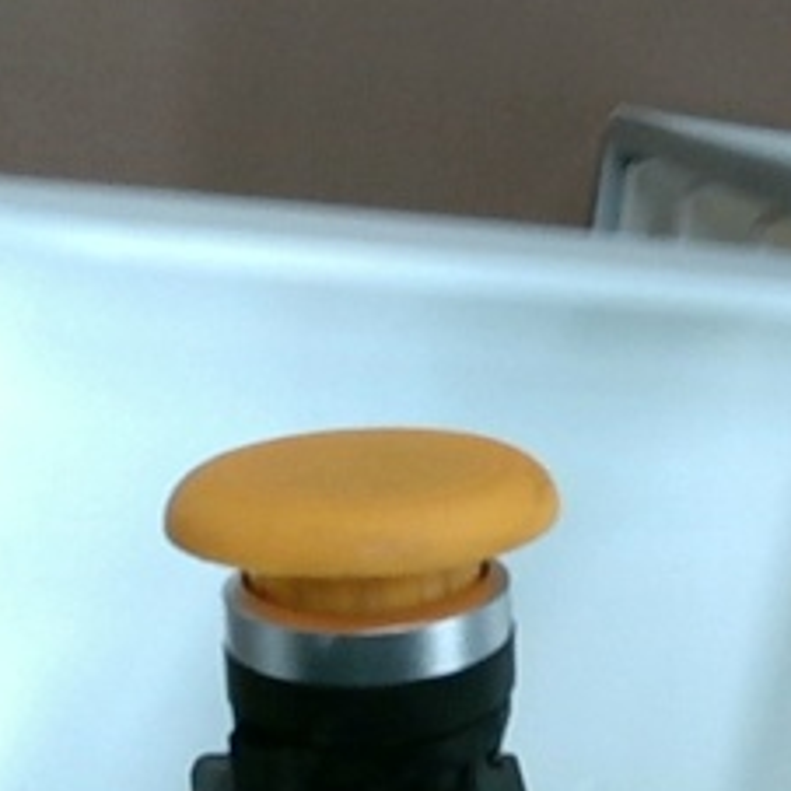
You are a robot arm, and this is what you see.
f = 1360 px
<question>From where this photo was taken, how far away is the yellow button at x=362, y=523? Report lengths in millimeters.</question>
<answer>Maybe 134 millimeters.</answer>
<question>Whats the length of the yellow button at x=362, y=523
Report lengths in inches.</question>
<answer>1.6 inches.</answer>
